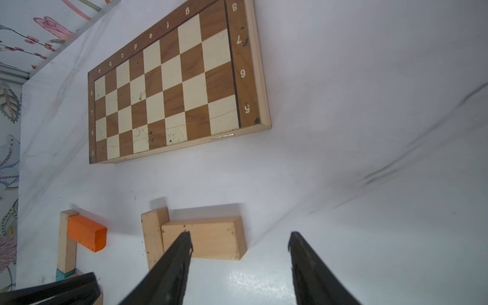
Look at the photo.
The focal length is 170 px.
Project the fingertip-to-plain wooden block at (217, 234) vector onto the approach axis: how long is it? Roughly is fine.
0.04m
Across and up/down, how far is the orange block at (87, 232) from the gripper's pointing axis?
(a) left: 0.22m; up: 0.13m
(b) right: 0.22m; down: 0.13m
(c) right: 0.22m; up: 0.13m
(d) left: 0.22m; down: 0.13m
(d)
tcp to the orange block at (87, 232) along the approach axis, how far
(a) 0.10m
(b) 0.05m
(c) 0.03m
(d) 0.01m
(a)
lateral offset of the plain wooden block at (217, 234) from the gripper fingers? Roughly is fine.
left: 0.02m
